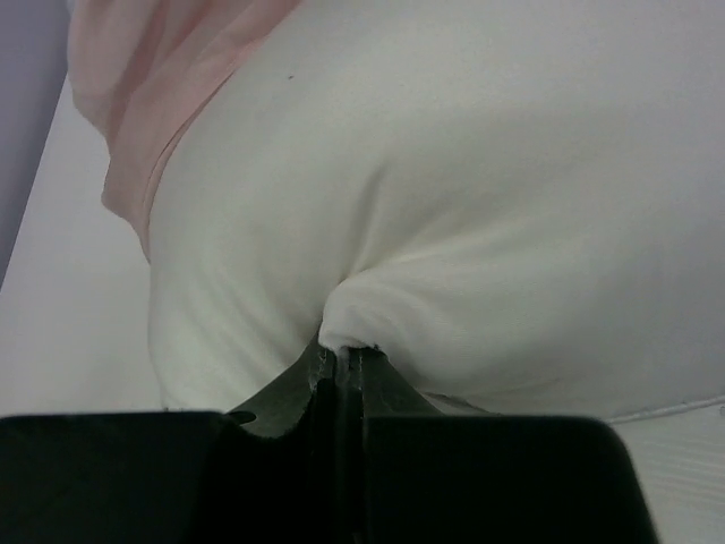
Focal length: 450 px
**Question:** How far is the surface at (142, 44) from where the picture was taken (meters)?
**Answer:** 0.263 m

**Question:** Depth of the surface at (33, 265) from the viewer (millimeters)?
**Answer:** 584 mm

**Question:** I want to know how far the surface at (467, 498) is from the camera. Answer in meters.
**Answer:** 0.032 m

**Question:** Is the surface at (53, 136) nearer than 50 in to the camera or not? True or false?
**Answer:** true

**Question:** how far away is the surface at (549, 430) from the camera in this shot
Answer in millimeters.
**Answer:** 35 mm

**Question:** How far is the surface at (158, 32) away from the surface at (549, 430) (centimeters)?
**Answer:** 30.3 cm

